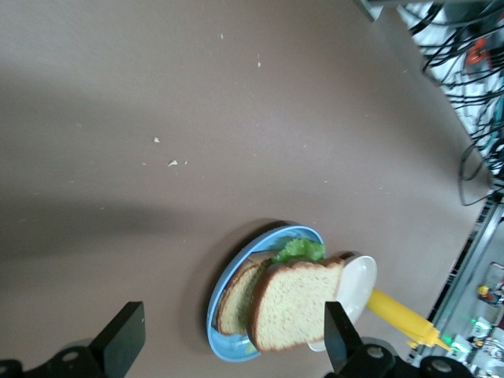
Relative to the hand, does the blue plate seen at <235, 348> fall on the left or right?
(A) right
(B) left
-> B
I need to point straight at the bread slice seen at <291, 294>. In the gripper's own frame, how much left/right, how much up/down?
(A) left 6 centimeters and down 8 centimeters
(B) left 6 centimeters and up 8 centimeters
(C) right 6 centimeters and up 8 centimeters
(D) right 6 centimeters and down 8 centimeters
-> D
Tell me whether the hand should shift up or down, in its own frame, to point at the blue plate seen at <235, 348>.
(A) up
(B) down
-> B
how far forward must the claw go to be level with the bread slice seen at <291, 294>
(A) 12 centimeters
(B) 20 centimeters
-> B
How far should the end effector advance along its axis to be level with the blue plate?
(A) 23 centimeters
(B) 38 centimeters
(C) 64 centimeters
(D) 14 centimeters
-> A
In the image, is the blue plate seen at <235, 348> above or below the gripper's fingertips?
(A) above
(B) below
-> B
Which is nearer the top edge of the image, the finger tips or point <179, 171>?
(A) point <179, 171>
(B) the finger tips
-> A
